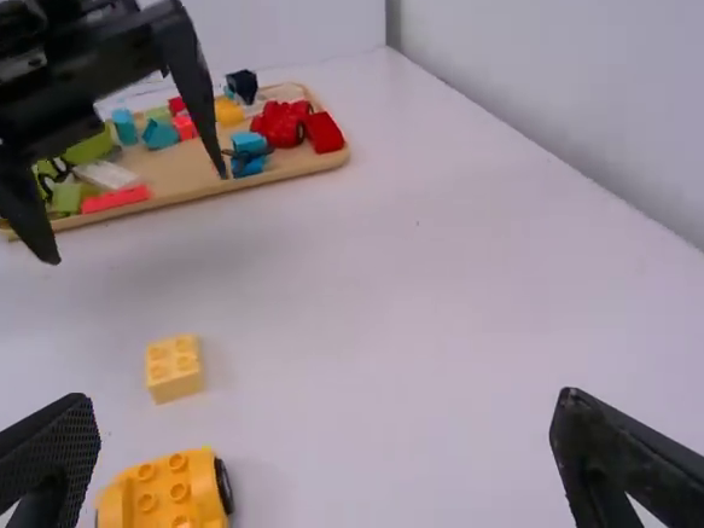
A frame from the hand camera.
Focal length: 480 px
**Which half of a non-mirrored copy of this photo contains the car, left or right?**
Left.

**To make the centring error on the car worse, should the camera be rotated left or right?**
Right.

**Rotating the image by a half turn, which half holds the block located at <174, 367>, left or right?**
Right.

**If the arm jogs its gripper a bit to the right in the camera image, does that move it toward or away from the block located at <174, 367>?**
Away from.

